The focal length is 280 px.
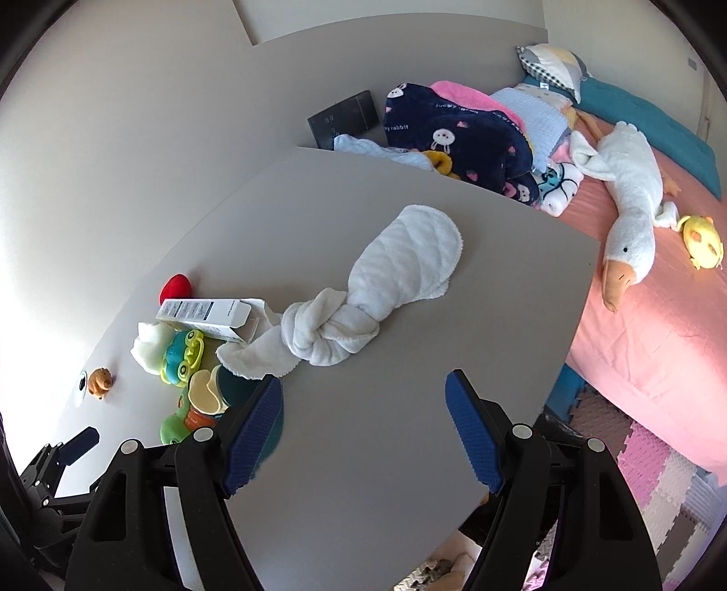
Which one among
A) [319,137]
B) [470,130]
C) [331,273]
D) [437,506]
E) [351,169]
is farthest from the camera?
[319,137]

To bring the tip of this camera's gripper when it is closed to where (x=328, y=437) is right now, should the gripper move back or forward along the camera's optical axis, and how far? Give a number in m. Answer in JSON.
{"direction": "forward", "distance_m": 0.046}

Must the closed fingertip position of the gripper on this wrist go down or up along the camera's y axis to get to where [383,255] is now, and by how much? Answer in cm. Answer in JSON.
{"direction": "up", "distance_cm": 7.1}

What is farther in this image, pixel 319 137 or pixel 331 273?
pixel 319 137

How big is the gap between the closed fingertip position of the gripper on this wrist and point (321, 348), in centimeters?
5.5

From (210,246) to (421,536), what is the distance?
39.0 cm

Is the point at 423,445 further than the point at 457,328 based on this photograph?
No

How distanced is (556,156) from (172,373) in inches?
36.77

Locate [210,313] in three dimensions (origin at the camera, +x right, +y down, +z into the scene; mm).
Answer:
(-131, 7, 214)

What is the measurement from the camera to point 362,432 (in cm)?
17.3

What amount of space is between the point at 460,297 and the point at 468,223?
85 millimetres

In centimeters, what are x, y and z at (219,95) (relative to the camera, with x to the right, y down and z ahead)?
(-21.8, -31.9, 29.2)

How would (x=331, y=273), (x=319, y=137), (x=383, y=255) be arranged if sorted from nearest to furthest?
(x=383, y=255)
(x=331, y=273)
(x=319, y=137)

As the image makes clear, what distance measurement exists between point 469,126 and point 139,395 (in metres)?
0.621

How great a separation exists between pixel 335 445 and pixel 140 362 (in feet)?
0.684

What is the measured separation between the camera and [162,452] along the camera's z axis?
66 mm

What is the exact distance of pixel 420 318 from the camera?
8.18 inches

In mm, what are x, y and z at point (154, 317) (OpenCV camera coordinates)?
(-274, 16, 291)

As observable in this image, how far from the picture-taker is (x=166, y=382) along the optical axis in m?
0.220

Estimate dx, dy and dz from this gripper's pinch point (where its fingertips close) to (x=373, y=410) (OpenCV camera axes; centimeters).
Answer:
(0.6, 3.4, 5.0)

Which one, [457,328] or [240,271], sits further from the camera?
[240,271]

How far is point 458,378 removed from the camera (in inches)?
4.09

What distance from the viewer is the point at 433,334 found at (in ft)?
0.649

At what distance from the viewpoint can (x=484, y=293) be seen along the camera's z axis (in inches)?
8.06

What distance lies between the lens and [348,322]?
0.597 ft

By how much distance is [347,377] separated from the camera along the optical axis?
0.196 m

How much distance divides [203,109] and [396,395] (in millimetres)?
452
